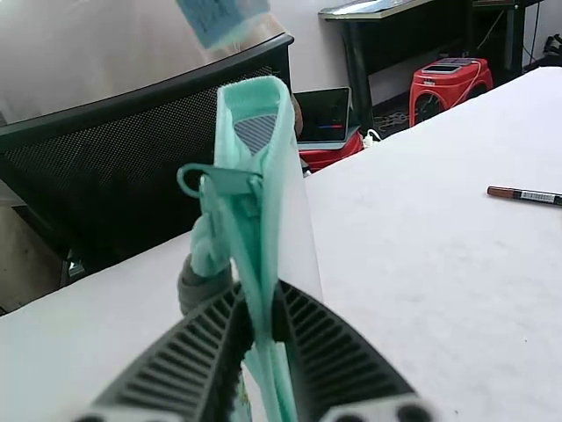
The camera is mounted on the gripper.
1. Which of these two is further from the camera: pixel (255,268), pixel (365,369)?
pixel (255,268)
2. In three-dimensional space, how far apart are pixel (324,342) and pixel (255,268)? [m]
0.033
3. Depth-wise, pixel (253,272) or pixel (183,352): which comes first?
pixel (183,352)
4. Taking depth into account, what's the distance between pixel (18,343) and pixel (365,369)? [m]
0.411
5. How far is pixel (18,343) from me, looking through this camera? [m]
0.384
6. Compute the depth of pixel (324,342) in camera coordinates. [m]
0.098
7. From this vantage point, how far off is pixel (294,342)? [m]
0.100
